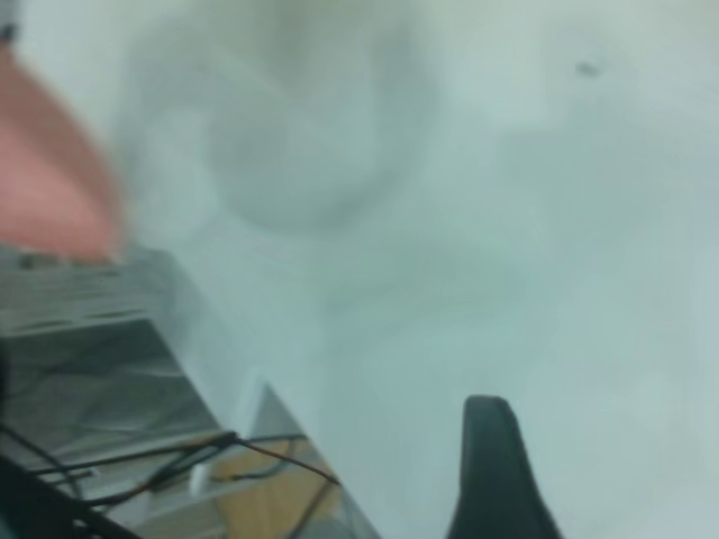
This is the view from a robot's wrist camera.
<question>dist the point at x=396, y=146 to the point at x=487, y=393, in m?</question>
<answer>0.117 meters.</answer>
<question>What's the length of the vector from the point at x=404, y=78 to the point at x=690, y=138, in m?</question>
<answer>0.130 meters.</answer>
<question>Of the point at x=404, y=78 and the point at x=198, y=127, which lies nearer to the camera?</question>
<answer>The point at x=404, y=78.</answer>
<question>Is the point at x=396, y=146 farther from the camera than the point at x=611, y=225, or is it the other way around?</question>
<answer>The point at x=396, y=146.</answer>
